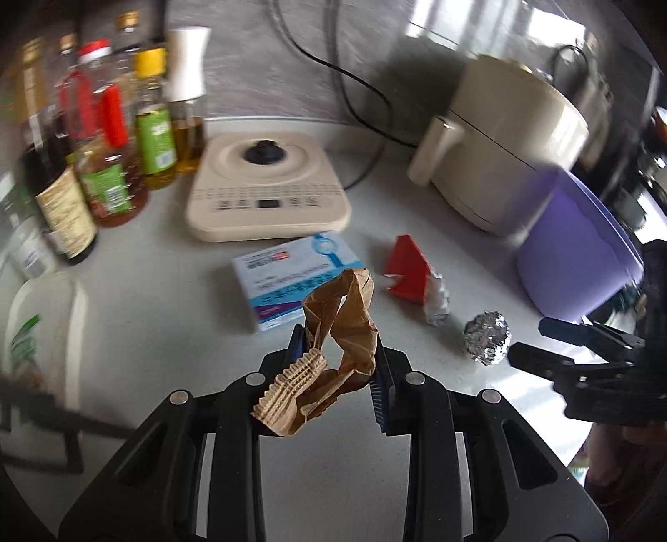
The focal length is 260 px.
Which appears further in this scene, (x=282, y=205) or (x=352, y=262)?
(x=282, y=205)

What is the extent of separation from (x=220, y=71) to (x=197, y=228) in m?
0.259

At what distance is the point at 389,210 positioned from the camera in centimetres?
32.8

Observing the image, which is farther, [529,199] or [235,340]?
[529,199]

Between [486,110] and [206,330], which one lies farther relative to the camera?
[486,110]

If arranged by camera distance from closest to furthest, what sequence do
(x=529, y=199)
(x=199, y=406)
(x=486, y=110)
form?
(x=199, y=406) → (x=486, y=110) → (x=529, y=199)

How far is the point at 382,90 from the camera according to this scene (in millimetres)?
351

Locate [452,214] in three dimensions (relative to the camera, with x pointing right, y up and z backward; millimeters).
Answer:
(187, 82, -362)

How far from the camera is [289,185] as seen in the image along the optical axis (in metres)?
0.273

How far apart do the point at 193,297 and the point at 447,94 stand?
51.5 centimetres

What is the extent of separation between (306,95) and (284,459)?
1.467ft

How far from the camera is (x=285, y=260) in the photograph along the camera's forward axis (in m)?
0.212

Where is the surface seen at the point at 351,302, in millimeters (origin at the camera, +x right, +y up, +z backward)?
(8, -14, -103)

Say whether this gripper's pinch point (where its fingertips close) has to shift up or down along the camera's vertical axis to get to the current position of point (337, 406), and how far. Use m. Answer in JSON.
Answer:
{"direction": "down", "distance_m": 0.065}

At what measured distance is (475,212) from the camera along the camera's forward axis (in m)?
0.329

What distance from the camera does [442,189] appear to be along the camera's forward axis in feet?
1.215

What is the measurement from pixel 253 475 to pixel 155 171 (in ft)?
1.111

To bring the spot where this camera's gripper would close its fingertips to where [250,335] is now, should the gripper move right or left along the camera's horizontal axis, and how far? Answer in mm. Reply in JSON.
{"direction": "left", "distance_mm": 63}

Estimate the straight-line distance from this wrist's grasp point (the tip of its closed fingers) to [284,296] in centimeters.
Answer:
7.1

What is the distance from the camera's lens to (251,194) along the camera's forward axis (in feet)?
0.825

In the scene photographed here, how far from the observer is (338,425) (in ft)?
0.512

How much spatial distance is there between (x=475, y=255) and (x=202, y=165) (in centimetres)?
37.4

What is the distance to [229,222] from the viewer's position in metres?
0.221

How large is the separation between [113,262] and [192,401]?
0.231 metres

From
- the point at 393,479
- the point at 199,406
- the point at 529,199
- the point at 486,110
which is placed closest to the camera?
the point at 199,406

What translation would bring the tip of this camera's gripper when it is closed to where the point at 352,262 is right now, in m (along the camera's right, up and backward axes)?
(0.018, 0.040, -0.095)

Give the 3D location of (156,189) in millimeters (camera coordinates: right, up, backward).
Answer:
(-234, 103, -270)
